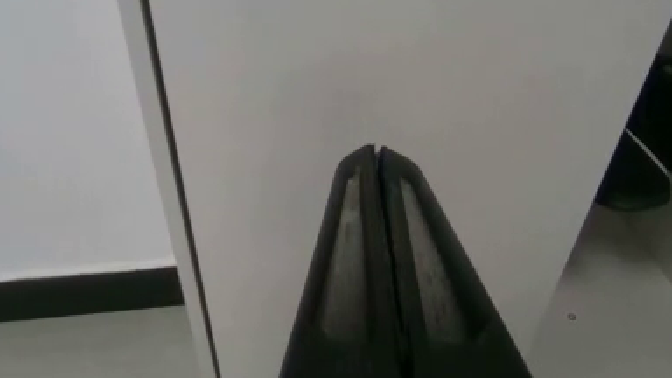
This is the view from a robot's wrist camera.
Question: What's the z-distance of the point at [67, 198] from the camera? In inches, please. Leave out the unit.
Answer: 23

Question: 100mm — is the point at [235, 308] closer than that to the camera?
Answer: no

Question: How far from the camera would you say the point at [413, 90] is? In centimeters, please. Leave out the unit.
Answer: 24

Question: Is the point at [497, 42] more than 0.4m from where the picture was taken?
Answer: no

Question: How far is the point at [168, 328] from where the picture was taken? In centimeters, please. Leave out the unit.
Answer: 68

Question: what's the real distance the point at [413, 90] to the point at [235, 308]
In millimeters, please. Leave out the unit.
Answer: 149

